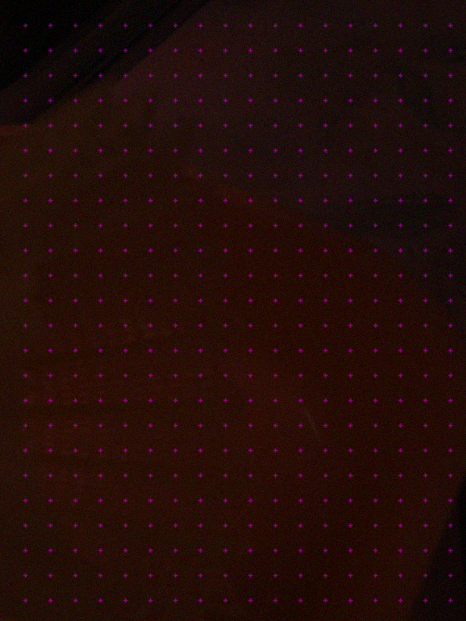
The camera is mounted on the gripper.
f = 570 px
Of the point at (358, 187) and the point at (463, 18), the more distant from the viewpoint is the point at (463, 18).
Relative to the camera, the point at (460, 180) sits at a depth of 28 cm.
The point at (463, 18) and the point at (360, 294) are 26 cm apart.
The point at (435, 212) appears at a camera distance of 26 cm.
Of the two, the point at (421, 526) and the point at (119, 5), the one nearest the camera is the point at (421, 526).
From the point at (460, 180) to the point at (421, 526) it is 20 cm.
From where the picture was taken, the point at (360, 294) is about 16 cm away.
